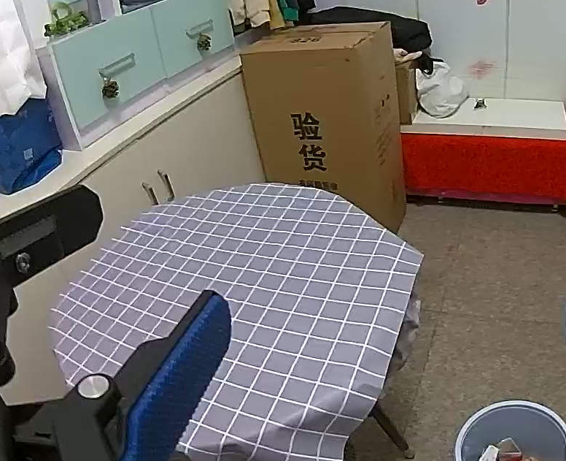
Estimate the distance between the camera and the checked tablecloth at pixel (x=279, y=280). Answer: About 68 cm
Estimate the camera's range to the surface at (x=537, y=454). Answer: About 85 cm
How far is the small pale-blue bin at pixel (x=514, y=458) from me, looking through this camera? Answer: About 85 cm
From where the camera sits, does the surface at (x=521, y=103) lie nearer than the surface at (x=205, y=87)? Answer: No
How far would I have to move to get from the small pale-blue bin at pixel (x=514, y=458) to the checked tablecloth at pixel (x=279, y=280) in a straight line? Answer: About 71 cm
From the camera, how far is the surface at (x=179, y=190)? Answer: About 135 cm
Pick the farther one: the surface at (x=383, y=365) or the surface at (x=305, y=110). Answer: The surface at (x=305, y=110)
Say the depth of the surface at (x=266, y=190). Answer: About 90 cm
